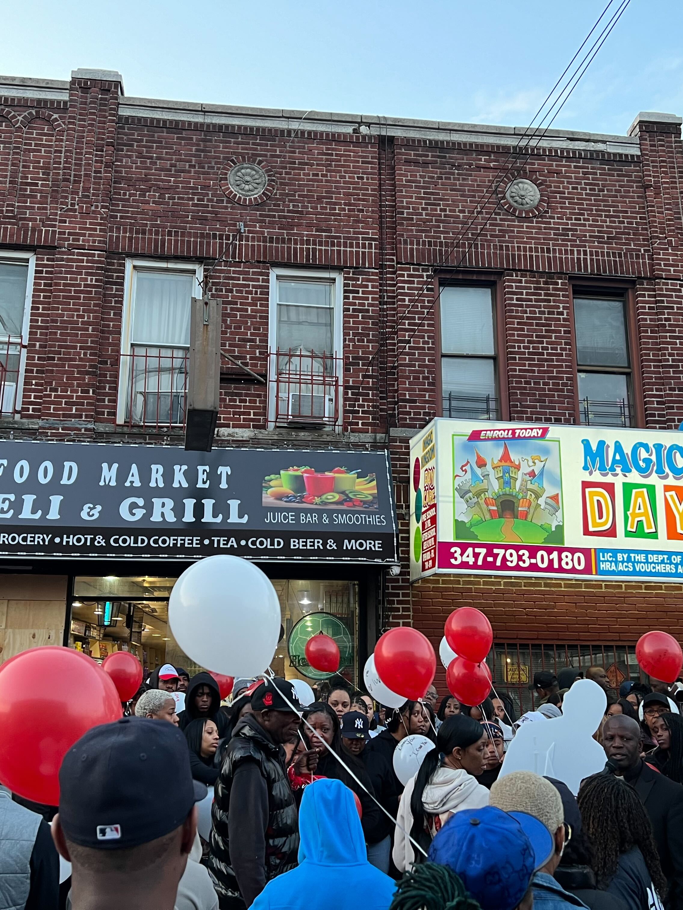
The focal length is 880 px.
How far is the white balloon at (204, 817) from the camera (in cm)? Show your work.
Opposite edges: (208, 786), (205, 841)
Real size ≈ 31.1 cm
Apparent size = √((208 - 205)² + (841 - 786)²) = 55 px
Depth = focal length · real size / apparent size = 880 · 31.1 / 55 = 497.6 cm
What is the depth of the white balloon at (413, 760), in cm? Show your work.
Opposite edges: (430, 738), (400, 783)
Real size ≈ 32.3 cm
Apparent size = √((430 - 400)² + (783 - 738)²) = 54 px
Depth = focal length · real size / apparent size = 880 · 32.3 / 54 = 526.4 cm
